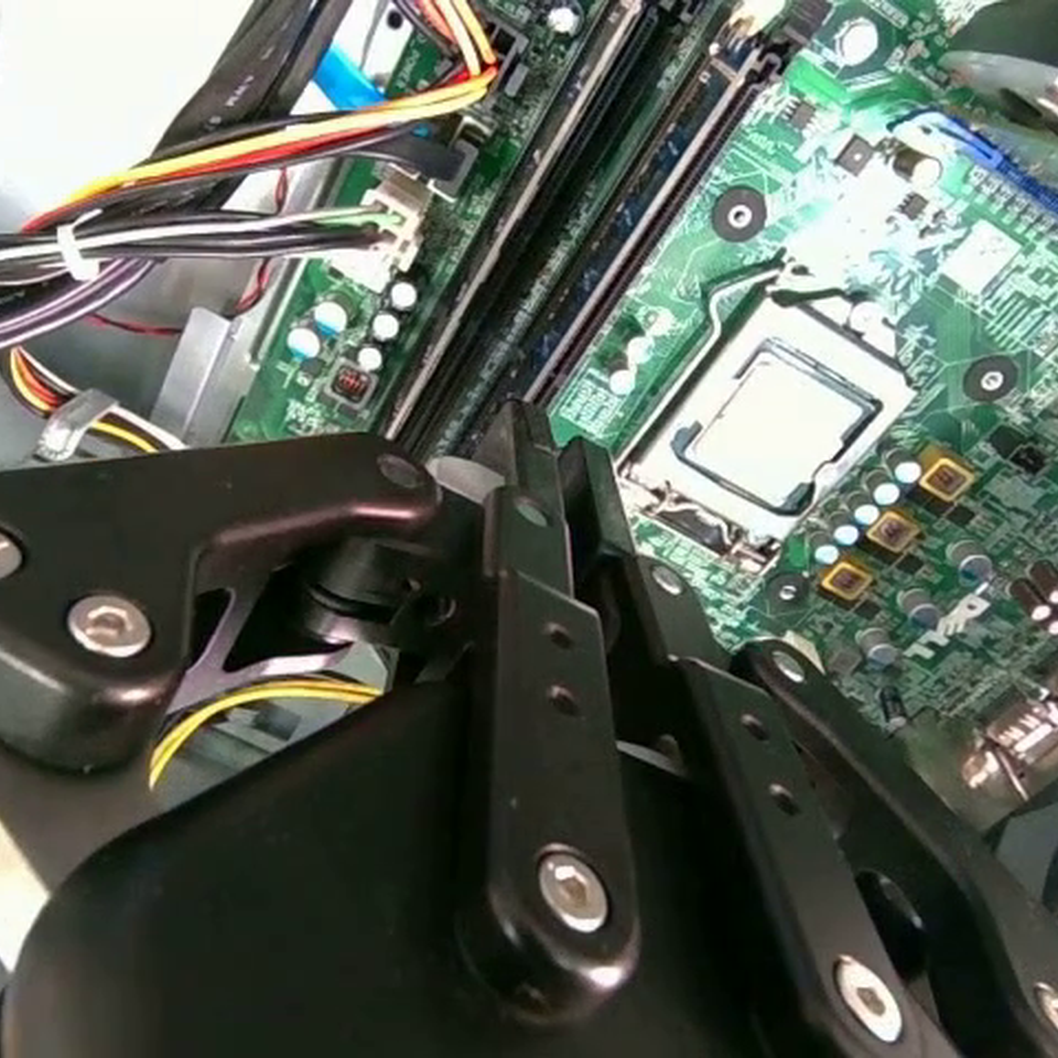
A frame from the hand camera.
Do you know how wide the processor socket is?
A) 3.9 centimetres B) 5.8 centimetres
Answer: B
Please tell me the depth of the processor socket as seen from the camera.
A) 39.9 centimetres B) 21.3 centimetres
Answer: B
